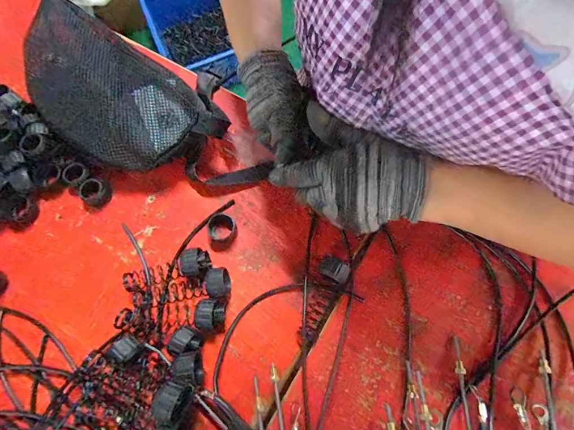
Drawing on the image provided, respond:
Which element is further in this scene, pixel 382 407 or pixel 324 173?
pixel 382 407

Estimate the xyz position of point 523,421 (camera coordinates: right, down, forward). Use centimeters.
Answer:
(21.0, 18.4, 28.0)

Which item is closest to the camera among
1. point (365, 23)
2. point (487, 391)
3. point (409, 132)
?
point (365, 23)

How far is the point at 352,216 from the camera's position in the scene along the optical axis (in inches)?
10.83

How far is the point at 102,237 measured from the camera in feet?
1.290

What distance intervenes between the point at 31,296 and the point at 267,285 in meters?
0.265

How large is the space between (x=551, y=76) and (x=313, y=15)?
6.29 inches

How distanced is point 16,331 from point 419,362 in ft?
1.385

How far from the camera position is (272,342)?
13.43 inches

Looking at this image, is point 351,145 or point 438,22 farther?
point 351,145

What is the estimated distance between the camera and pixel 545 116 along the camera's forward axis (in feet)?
0.592

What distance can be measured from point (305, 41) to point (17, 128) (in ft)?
1.233

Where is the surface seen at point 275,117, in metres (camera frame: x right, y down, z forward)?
(-0.010, -0.089, 0.300)

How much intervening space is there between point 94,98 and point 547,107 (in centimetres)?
50.5

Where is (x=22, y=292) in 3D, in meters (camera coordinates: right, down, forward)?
(-0.296, 0.087, 0.378)

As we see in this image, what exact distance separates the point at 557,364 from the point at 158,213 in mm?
451

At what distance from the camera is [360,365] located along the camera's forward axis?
319 millimetres

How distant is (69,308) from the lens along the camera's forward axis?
1.207 feet

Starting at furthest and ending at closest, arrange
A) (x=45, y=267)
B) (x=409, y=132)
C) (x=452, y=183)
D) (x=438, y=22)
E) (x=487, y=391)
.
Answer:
1. (x=45, y=267)
2. (x=452, y=183)
3. (x=487, y=391)
4. (x=409, y=132)
5. (x=438, y=22)

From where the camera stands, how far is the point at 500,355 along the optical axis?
31.0 cm

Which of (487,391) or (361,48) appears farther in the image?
(487,391)

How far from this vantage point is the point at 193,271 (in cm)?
34.4

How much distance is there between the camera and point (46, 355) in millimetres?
350
